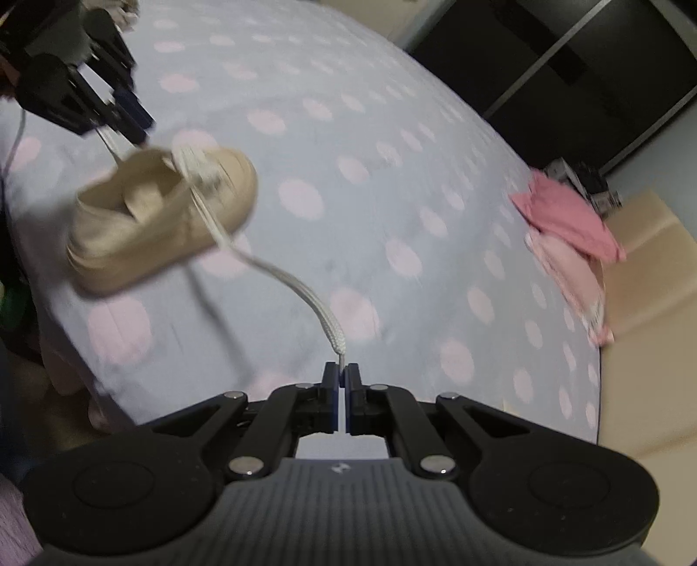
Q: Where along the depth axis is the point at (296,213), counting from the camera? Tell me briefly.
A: 44 centimetres, roughly.
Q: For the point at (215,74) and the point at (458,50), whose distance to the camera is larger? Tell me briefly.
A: The point at (458,50) is deeper.
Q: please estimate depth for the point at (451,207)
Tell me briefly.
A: 68 centimetres from the camera.
